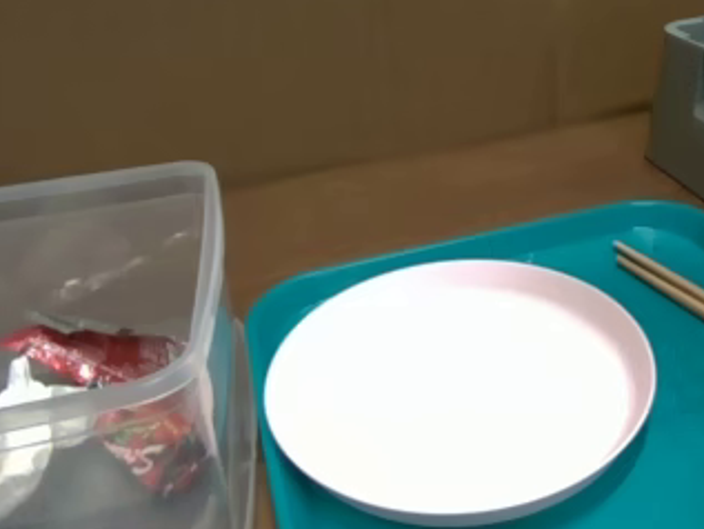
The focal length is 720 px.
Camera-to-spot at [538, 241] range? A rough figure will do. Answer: 46 cm
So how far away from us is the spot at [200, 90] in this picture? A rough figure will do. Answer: 58 cm
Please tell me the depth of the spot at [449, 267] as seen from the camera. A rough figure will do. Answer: 42 cm
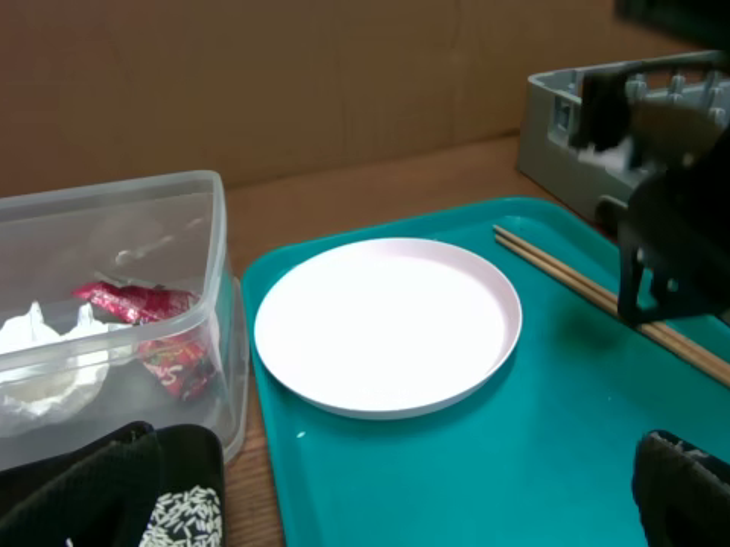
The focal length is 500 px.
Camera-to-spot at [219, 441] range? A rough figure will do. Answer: 28 cm
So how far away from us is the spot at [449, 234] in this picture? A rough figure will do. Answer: 46 cm
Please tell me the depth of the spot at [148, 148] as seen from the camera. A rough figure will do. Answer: 56 cm
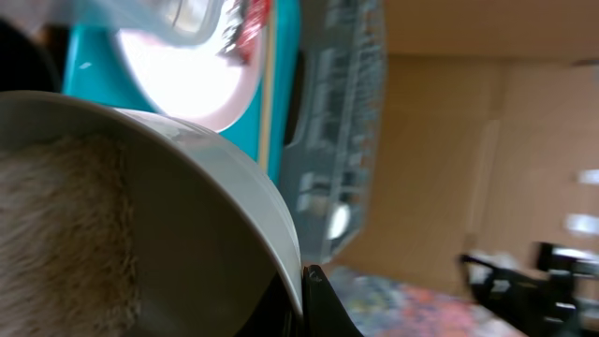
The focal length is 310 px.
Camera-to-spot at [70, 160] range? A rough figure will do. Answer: 11 cm
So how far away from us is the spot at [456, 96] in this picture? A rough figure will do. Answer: 100 cm
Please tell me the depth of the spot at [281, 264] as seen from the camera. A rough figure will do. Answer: 7 cm
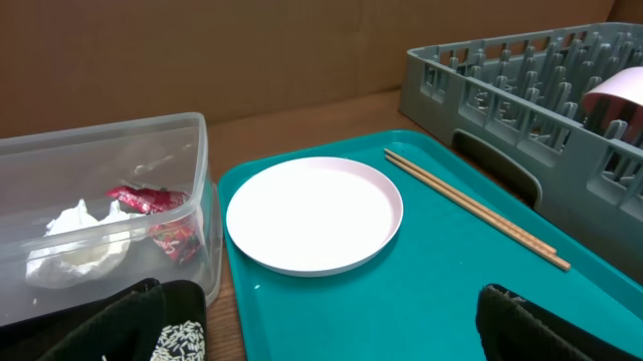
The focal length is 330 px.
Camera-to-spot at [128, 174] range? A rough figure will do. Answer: 38 cm
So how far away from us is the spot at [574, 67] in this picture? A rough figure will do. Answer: 63 cm
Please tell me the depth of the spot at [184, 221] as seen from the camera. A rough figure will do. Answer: 23 cm
